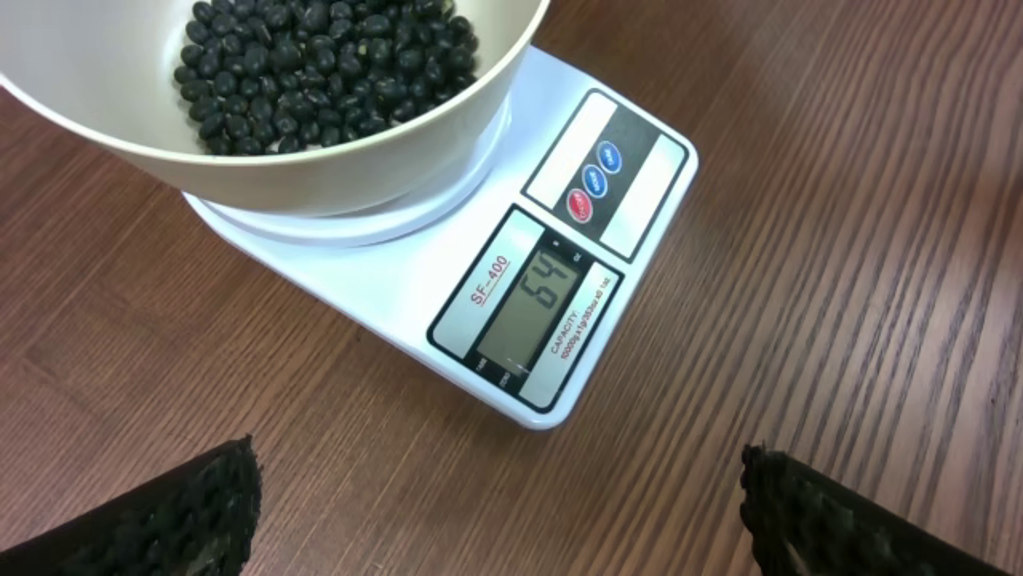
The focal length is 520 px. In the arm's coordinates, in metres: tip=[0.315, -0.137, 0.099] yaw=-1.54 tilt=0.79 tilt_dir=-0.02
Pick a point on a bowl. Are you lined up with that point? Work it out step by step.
Bowl: pixel (90, 58)
Going straight down, the gripper lands at: (494, 472)
Error right in the picture ≈ -0.135 m
Error up in the picture ≈ 0.125 m
Picture right, in the arm's axes = (cos(yaw), sin(yaw)) = (cos(-1.54), sin(-1.54)) = (0.031, -1.000)
Picture up, in the arm's axes = (-sin(yaw), cos(yaw)) = (1.000, 0.031)
Move = error right × picture right + error up × picture up = -0.135 × (0.031, -1.000) + 0.125 × (1.000, 0.031) = (0.121, 0.139) m
Target = tip + move = (0.315, -0.137) + (0.121, 0.139) = (0.436, 0.002) m
Length of the move = √(0.121² + 0.139²) = 0.184 m
Lined up (within 0.02 m)? 0.184 ≥ 0.02, so no
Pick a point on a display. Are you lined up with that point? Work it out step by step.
Display: pixel (520, 327)
Going straight down, the gripper lands at: (494, 472)
Error right in the picture ≈ 0.009 m
Error up in the picture ≈ 0.054 m
Picture right, in the arm's axes = (cos(yaw), sin(yaw)) = (cos(-1.54), sin(-1.54)) = (0.031, -1.000)
Picture up, in the arm's axes = (-sin(yaw), cos(yaw)) = (1.000, 0.031)
Move = error right × picture right + error up × picture up = 0.009 × (0.031, -1.000) + 0.054 × (1.000, 0.031) = (0.054, -0.007) m
Target = tip + move = (0.315, -0.137) + (0.054, -0.007) = (0.369, -0.144) m
Length of the move = √(0.054² + (-0.007)²) = 0.054 m
Lined up (within 0.02 m)? 0.054 ≥ 0.02, so no
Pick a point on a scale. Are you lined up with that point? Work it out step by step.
Scale: pixel (488, 269)
Going straight down, the gripper lands at: (494, 472)
Error right in the picture ≈ -0.004 m
Error up in the picture ≈ 0.076 m
Picture right, in the arm's axes = (cos(yaw), sin(yaw)) = (cos(-1.54), sin(-1.54)) = (0.031, -1.000)
Picture up, in the arm's axes = (-sin(yaw), cos(yaw)) = (1.000, 0.031)
Move = error right × picture right + error up × picture up = -0.004 × (0.031, -1.000) + 0.076 × (1.000, 0.031) = (0.076, 0.006) m
Target = tip + move = (0.315, -0.137) + (0.076, 0.006) = (0.391, -0.131) m
Length of the move = √(0.076² + 0.006²) = 0.076 m
Lined up (within 0.02 m)? 0.076 ≥ 0.02, so no
